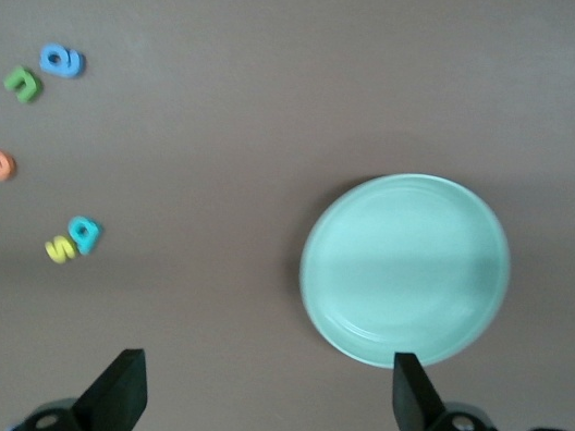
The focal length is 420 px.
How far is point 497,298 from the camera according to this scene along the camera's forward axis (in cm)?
40.6

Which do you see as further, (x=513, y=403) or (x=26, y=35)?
(x=513, y=403)

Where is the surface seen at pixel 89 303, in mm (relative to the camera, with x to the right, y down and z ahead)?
(-201, 89, 436)

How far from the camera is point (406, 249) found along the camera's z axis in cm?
41.5

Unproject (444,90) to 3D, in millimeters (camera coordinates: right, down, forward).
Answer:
(146, -116, 384)

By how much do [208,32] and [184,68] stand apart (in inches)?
1.51

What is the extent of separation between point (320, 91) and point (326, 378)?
0.298 m

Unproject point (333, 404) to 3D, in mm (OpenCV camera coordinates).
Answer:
(51, 207, 462)

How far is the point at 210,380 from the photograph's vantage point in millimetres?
456

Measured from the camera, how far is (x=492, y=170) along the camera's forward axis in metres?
0.401

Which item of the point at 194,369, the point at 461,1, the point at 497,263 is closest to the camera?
the point at 461,1

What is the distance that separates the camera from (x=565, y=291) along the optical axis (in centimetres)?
43.0

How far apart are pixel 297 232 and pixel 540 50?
282mm

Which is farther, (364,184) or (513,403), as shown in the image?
(513,403)

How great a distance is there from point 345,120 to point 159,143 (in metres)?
0.176

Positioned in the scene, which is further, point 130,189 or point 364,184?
point 130,189

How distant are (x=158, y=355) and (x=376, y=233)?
0.261 m

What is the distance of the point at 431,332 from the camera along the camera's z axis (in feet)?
1.411

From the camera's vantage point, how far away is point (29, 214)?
414mm

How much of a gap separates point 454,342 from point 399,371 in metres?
0.322

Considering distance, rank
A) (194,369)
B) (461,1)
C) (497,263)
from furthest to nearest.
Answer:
(194,369) → (497,263) → (461,1)

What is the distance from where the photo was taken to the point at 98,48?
1.238 feet

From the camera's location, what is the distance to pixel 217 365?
452mm
